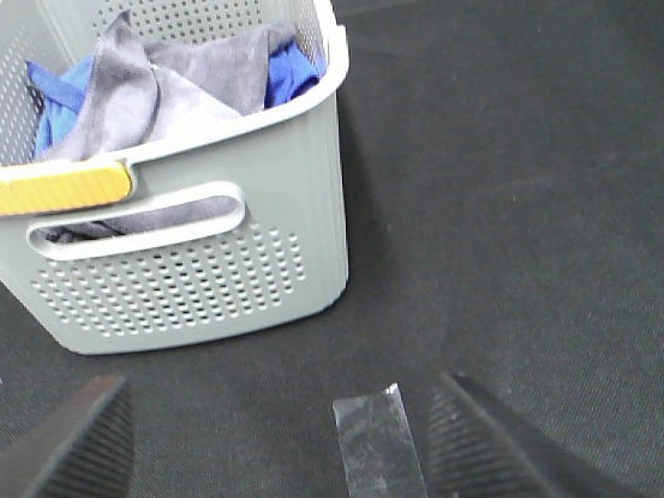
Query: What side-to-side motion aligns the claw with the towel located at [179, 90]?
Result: left: 7.7 centimetres
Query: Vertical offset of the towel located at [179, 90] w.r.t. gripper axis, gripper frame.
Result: up: 3.0 centimetres
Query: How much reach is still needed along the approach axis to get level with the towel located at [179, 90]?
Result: 41.1 centimetres
